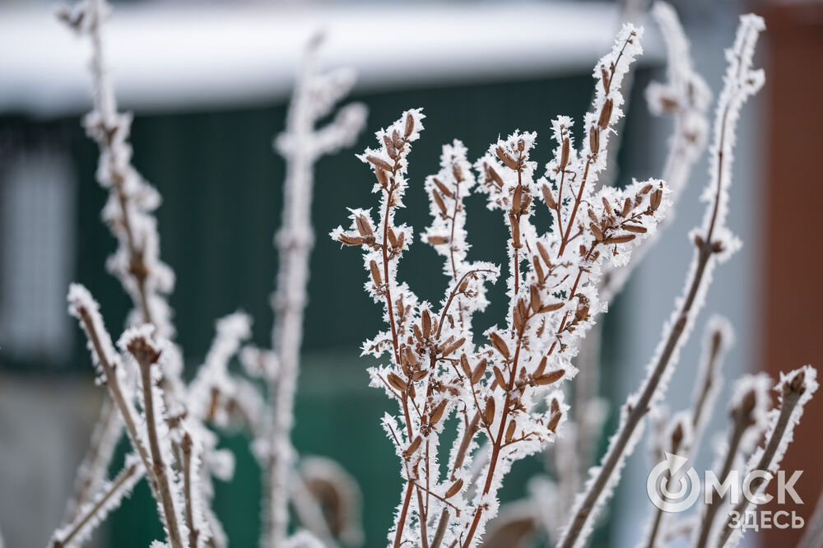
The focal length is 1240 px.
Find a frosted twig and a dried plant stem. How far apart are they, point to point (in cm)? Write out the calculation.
Frosted twig: pixel (697, 411), depth ≈ 57.8 cm
Dried plant stem: pixel (690, 295), depth ≈ 50.0 cm
Gap across the image ≈ 5.9 cm
Depth gap = 57.8 − 50.0 = 7.8 cm
Total distance = √(gap across the image² + depth gap²) = √(5.9² + 7.8²) = 9.8 cm
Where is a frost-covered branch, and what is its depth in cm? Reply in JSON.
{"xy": [774, 443], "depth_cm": 46.5}
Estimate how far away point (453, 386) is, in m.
0.457
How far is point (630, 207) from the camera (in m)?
0.433
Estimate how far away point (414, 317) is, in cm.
46.5
